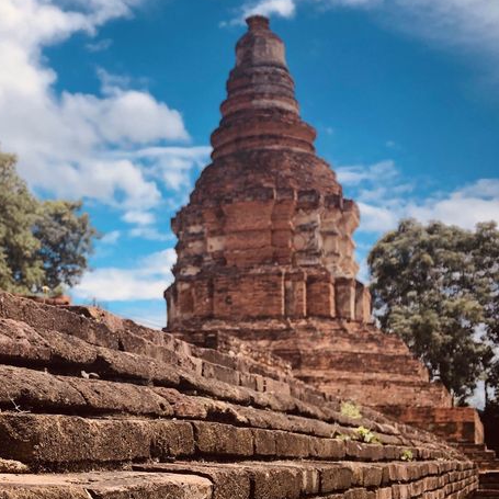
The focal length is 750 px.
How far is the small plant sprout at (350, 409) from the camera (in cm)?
860.9
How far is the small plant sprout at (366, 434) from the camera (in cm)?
763.7
